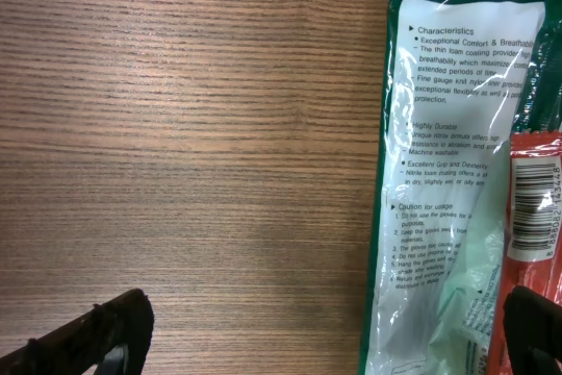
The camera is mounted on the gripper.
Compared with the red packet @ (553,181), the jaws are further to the left in the image.
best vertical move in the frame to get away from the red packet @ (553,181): down
